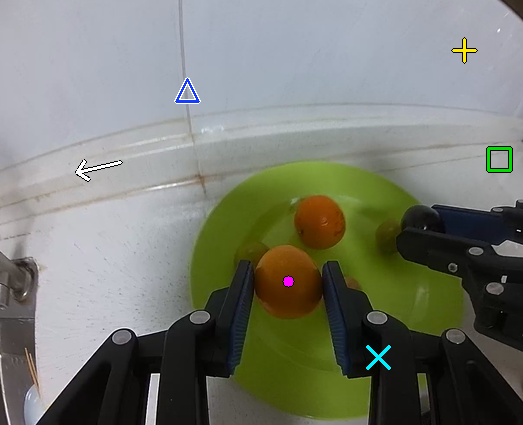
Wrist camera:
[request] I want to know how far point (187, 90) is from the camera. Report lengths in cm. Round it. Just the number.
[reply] 20
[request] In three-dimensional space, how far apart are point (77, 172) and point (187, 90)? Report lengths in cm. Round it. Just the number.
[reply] 13
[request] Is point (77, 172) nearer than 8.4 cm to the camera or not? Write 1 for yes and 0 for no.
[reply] 0
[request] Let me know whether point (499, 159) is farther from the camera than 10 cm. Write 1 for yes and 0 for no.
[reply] 1
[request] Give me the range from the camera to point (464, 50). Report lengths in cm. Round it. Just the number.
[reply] 20
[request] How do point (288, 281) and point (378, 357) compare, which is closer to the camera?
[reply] point (378, 357)
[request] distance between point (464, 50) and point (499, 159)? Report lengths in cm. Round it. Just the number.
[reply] 24
